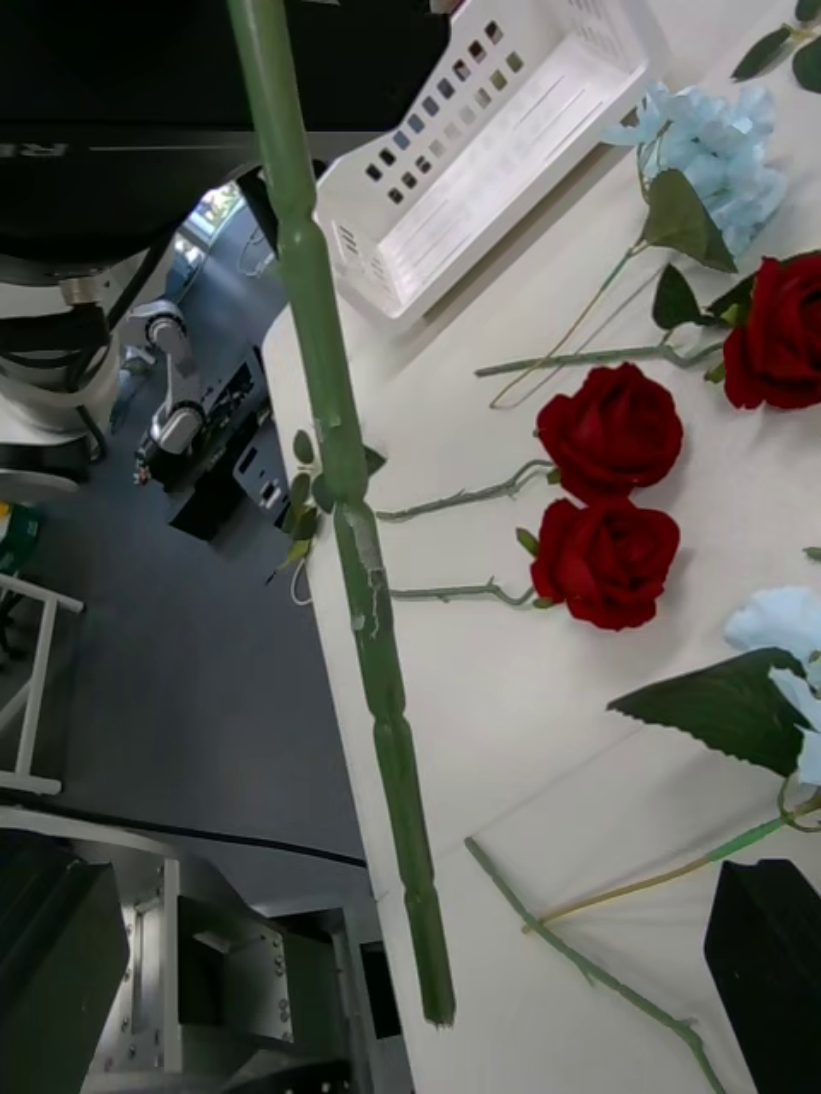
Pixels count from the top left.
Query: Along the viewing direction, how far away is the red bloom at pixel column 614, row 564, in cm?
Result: 38.9 centimeters or so.
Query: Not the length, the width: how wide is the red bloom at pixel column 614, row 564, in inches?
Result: Probably around 3.1 inches.
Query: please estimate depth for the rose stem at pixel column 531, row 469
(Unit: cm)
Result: I'd estimate 54.7 centimeters.
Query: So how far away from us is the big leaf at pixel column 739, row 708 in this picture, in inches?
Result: Maybe 10.9 inches.
